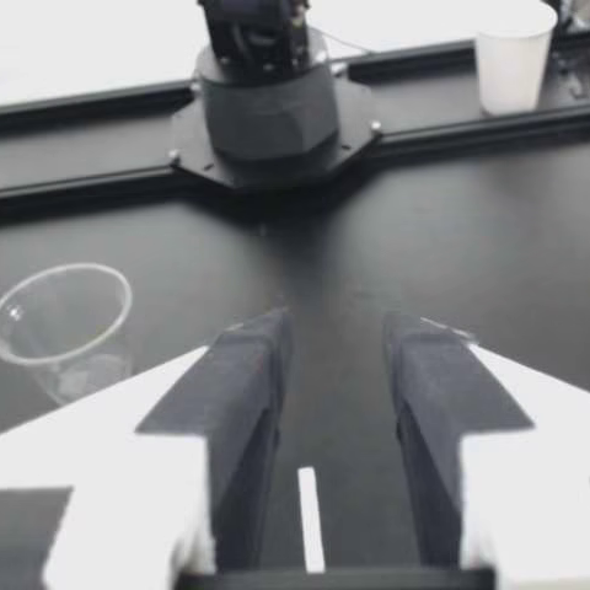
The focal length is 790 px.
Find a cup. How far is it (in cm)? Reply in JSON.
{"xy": [55, 326], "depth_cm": 55.2}
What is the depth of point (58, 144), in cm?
77.4
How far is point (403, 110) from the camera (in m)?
0.774
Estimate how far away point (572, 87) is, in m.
0.790
